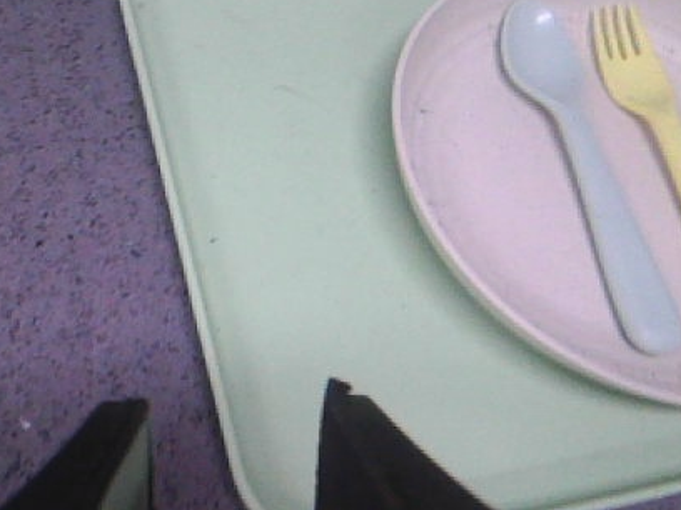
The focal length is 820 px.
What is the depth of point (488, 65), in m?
0.341
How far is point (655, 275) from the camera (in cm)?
30.0
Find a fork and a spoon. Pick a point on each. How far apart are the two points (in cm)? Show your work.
Fork: at (636, 80), depth ~ 34.9 cm
Spoon: at (539, 57), depth ~ 33.9 cm
Difference in the image plane ~ 4.5 cm
Depth difference = 34.9 - 33.9 = 1.0 cm
Total distance = sqrt(difference in the image plane**2 + depth difference**2) = sqrt(4.5**2 + 1.0**2) = 4.6 cm
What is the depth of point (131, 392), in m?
0.259
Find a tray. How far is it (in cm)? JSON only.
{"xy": [269, 22], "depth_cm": 34.1}
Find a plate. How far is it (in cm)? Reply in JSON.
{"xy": [484, 165], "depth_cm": 32.0}
